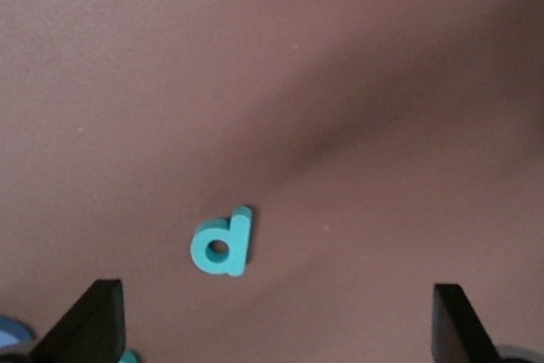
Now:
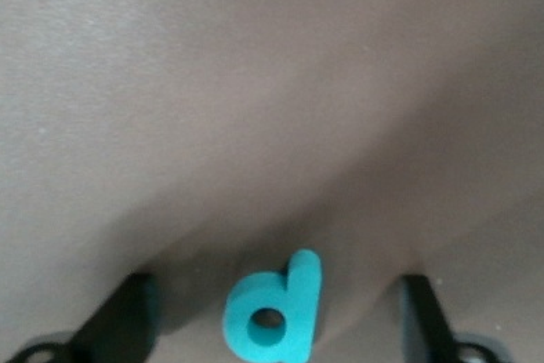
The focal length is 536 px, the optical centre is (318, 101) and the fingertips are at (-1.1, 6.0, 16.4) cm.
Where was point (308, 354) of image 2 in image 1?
[243, 269]
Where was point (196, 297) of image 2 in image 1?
[173, 227]
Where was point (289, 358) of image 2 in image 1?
[231, 271]
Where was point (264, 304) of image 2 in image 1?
[216, 237]
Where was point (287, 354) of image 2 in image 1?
[230, 268]
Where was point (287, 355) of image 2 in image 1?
[230, 269]
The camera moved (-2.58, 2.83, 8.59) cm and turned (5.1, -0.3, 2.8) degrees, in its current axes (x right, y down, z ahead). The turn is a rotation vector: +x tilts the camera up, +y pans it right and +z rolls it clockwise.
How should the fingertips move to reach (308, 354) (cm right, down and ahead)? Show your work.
Same point in image 1: (243, 269)
Lens distortion: small
Without the rotation = (243, 269) rotated by (-5.1, 0.3, -2.8) degrees = (253, 326)
Shift in x = 253 - 308 = -55 px
Pixels from centre = 253 - 318 = -65 px
Depth = (focal length · move right - pixels from centre · move ahead) / shift = (536 · (-2.58) - (-65) · 8.59) / (-55) = (-1382.88 - (-558.35)) / (-55) = -824.53 / (-55) = 15.0 cm
Right of the camera = (x - centre x) · depth / focal length = (308 - 318) · 15.0 / 536 = -0.3 cm
Down from the camera = (y - centre y) · depth / focal length = (354 - 101) · 15.0 / 536 = 7.1 cm
Offset = (right, down, depth) - fingertips = (-0.3, 7.1, 15.0) - (-1.1, 6.0, 16.4) = (0.8, 1.1, -1.4) cm
Between the fingers? yes
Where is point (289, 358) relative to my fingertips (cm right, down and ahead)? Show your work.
Same point in image 1: (231, 271)
Lens distortion: small
Without the rotation = (231, 271) rotated by (-5.1, 0.3, -2.8) degrees = (241, 329)
Shift in x = 241 - 289 = -48 px
Pixels from centre = 241 - 318 = -77 px
Depth = (focal length · move right - pixels from centre · move ahead) / shift = (536 · (-2.58) - (-77) · 8.59) / (-48) = (-1382.88 - (-661.43)) / (-48) = -721.45 / (-48) = 15.0 cm
Right of the camera = (x - centre x) · depth / focal length = (289 - 318) · 15.0 / 536 = -0.8 cm
Down from the camera = (y - centre y) · depth / focal length = (358 - 101) · 15.0 / 536 = 7.2 cm
Offset = (right, down, depth) - fingertips = (-0.8, 7.2, 15.0) - (-1.1, 6.0, 16.4) = (0.3, 1.2, -1.4) cm
Between the fingers? maybe
